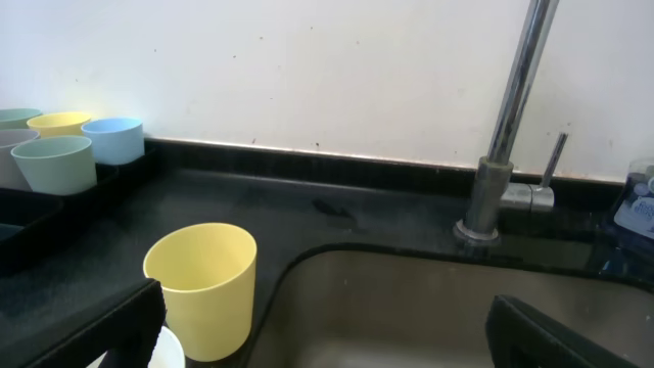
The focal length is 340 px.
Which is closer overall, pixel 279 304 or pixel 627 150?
pixel 279 304

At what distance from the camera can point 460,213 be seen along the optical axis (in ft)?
1.521

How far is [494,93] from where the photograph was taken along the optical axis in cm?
44.8

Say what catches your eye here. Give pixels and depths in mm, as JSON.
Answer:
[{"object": "faucet", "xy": [511, 123], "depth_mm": 352}]

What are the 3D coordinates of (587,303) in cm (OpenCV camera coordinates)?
(26.5, 11.7, 33.6)

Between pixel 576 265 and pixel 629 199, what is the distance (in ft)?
0.413

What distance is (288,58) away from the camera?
0.464m

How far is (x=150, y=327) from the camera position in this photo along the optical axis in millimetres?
89

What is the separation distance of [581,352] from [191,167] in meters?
0.549

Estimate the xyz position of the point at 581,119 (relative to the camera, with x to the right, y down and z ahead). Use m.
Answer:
(0.348, -0.092, 0.450)

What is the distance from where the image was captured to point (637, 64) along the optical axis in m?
0.415

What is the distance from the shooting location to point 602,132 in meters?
0.454

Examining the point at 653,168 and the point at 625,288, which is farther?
the point at 653,168

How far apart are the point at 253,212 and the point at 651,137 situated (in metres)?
0.545

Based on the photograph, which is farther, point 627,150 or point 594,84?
point 627,150

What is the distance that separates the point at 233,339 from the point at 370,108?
1.144 feet

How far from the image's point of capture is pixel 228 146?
52.3cm

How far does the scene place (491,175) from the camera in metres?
0.375
